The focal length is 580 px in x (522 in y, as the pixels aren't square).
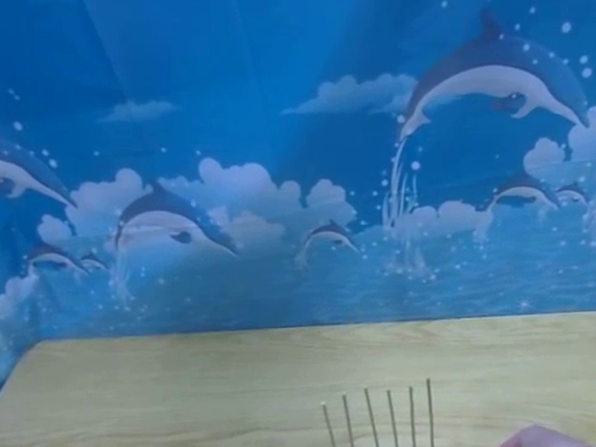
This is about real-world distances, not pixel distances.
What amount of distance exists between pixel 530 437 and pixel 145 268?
0.480 m

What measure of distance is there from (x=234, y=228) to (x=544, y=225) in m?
0.365

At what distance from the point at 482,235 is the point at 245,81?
13.21 inches

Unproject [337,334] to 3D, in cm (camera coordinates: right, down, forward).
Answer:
(5.2, 16.1, 74.8)

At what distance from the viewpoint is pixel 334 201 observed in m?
0.661

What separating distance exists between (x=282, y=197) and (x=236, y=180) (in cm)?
5.6

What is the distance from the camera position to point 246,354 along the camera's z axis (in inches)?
29.20

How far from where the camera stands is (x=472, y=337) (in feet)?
2.344

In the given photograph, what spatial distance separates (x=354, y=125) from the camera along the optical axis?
1.992 ft

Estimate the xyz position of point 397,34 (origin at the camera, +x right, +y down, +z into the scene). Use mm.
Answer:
(94, -197, 559)

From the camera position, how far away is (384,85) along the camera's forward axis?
0.585m

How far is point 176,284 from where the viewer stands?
2.389 ft

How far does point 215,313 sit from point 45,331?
10.17 inches

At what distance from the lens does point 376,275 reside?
71.3 cm

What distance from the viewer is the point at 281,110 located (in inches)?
23.44

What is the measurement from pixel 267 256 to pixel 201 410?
21.6cm

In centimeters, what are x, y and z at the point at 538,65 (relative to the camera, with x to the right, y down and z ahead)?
(24.0, -17.4, 58.5)

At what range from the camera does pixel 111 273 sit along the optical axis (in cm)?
73.8
